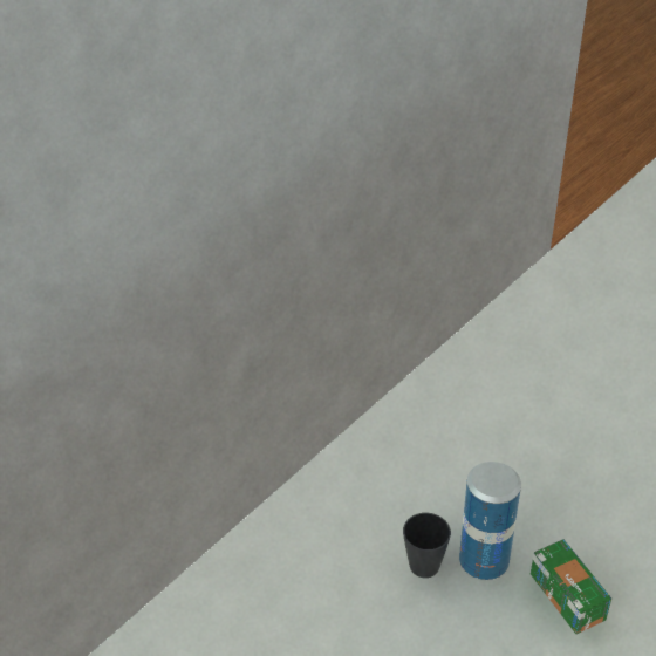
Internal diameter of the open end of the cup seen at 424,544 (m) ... 0.05
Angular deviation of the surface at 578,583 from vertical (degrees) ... 90
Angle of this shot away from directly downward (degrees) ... 48
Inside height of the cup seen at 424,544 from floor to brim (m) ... 0.05
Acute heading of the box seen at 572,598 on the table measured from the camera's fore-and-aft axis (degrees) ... 25
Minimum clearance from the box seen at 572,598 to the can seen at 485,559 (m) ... 0.02
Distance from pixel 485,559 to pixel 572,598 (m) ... 0.09
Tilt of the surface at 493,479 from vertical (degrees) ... 90
